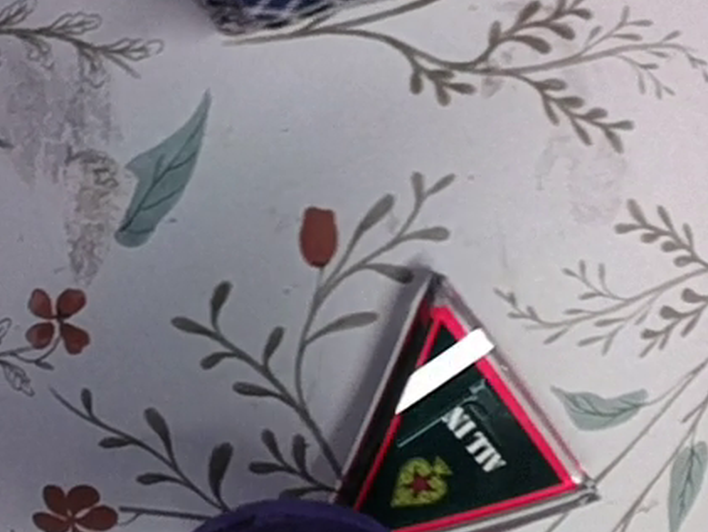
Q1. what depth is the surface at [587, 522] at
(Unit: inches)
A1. 5.2 inches

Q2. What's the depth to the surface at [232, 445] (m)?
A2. 0.112 metres

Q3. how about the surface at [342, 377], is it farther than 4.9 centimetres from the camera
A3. yes

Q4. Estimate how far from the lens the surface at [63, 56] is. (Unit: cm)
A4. 9.4 centimetres

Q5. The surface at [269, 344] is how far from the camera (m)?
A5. 0.110 metres

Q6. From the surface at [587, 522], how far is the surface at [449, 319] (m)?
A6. 0.073 metres

